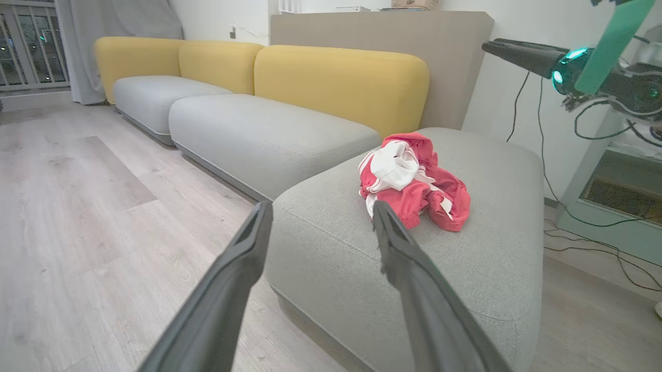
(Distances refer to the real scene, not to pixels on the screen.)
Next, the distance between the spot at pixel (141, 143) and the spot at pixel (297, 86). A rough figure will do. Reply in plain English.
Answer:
1.2 m or so.
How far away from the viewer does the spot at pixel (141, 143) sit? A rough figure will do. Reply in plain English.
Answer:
It's roughly 1.7 m from the lens.
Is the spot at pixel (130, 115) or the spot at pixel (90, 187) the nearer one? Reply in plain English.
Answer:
Looks like the spot at pixel (90, 187).
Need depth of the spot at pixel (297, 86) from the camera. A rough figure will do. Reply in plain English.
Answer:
About 1.6 m.
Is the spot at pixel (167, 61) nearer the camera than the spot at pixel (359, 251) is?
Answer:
Nope.
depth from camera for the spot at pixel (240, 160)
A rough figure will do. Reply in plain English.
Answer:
1.1 m from the camera.
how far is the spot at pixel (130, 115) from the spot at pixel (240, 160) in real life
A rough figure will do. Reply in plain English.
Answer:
Just about 1.5 m.
